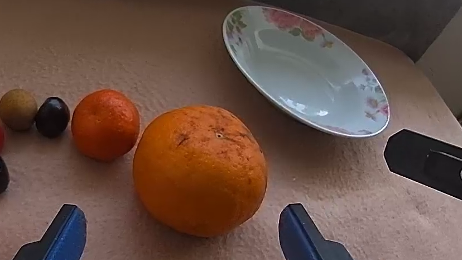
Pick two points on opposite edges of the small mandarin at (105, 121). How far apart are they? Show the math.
Real size: about 4.1 cm
Endpoints: (99, 161), (111, 89)
Apparent size = sqrt((111 - 99)^2 + (161 - 89)^2) = 73 px
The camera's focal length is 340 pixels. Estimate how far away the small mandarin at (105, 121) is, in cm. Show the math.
Depth = focal length * real size / apparent size = 340 * 4.1 / 73 = 19.1 cm
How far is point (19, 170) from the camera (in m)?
0.175
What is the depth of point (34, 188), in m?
0.171
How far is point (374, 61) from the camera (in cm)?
40.9
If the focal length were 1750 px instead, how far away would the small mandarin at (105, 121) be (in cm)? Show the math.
Depth = focal length * real size / apparent size = 1750 * 4.1 / 73 = 98.3 cm
